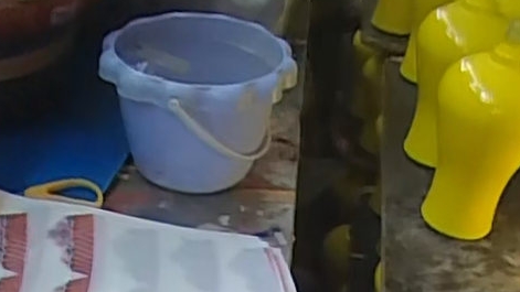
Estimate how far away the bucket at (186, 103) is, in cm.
64.3
